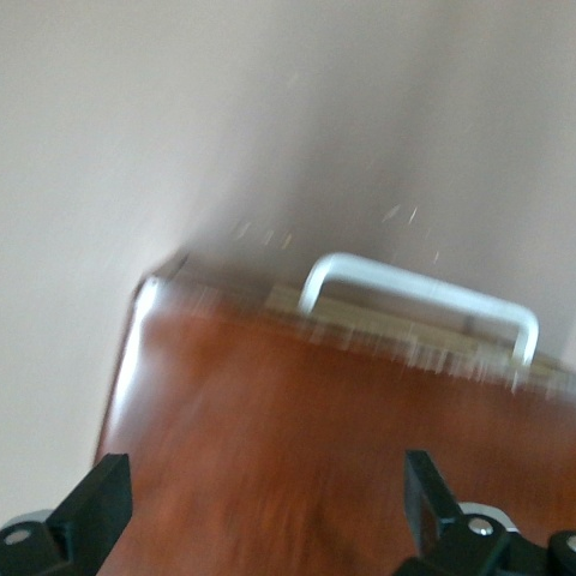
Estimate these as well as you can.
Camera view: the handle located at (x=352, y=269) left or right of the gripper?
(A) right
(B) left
A
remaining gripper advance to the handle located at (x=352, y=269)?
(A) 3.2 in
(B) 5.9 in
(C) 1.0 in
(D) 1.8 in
B
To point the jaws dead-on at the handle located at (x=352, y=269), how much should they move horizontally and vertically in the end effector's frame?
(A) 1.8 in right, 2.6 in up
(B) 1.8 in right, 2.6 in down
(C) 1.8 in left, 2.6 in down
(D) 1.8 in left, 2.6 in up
A
